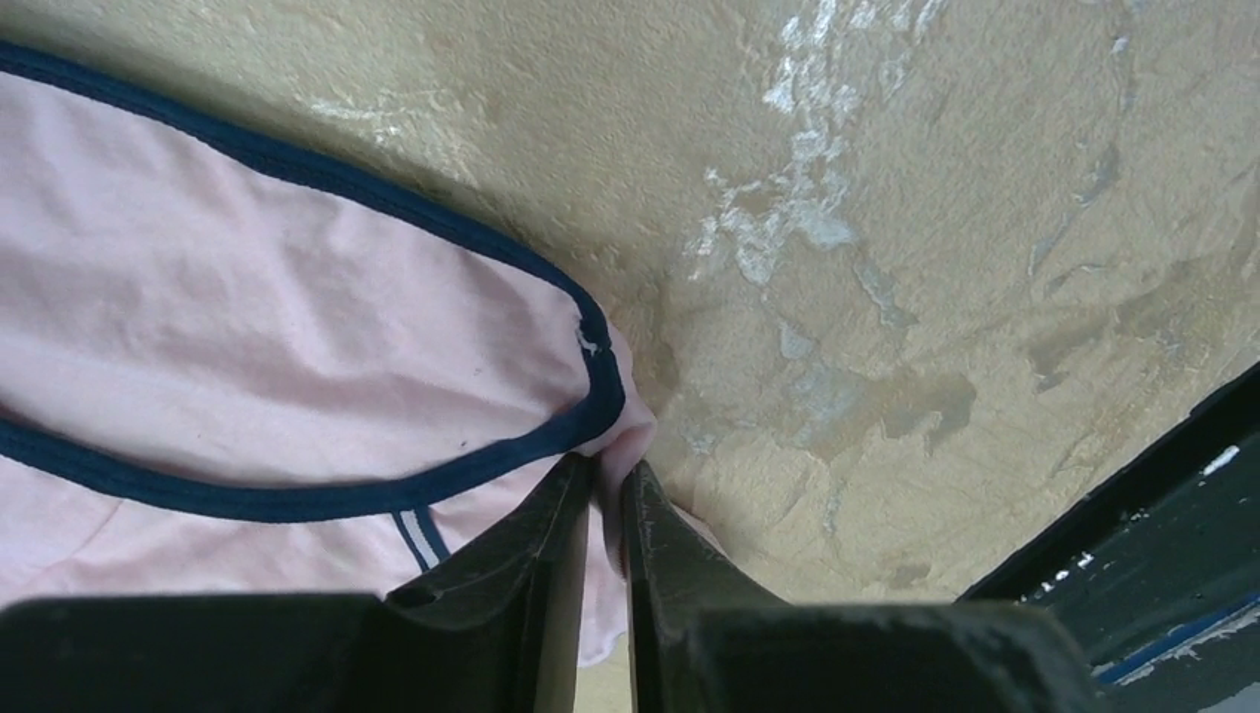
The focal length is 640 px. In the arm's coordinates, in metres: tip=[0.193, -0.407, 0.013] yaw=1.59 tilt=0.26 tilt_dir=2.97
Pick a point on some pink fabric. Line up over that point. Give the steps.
Pink fabric: pixel (260, 340)
Going straight down, the gripper lands at: (606, 465)
Offset right in the image ≈ -0.066 m
Offset up in the image ≈ 0.037 m
Image right, in the arm's axes = (cos(yaw), sin(yaw)) = (cos(1.59), sin(1.59)) = (-0.019, 1.000)
Image up, in the arm's axes = (-sin(yaw), cos(yaw)) = (-1.000, -0.019)
Move = offset right × image right + offset up × image up = -0.066 × (-0.019, 1.000) + 0.037 × (-1.000, -0.019) = (-0.036, -0.067) m
Target = tip + move = (0.193, -0.407) + (-0.036, -0.067) = (0.157, -0.474) m
Length of the move = √((-0.036)² + (-0.067)²) = 0.076 m
Lined up before moving (within 0.02 m)? 0.076 ≥ 0.02, so no
